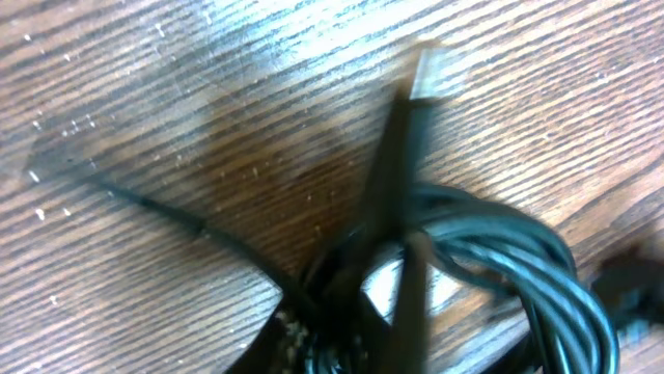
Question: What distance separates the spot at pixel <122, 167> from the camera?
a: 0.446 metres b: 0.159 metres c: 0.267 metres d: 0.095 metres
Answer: d

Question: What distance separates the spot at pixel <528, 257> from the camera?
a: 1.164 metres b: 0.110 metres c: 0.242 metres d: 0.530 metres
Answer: b

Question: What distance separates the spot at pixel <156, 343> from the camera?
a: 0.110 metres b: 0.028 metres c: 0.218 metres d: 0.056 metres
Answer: a

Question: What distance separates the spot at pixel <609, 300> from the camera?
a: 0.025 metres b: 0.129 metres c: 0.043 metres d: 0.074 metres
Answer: b

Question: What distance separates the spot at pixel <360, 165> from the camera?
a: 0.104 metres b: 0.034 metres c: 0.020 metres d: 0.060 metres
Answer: a

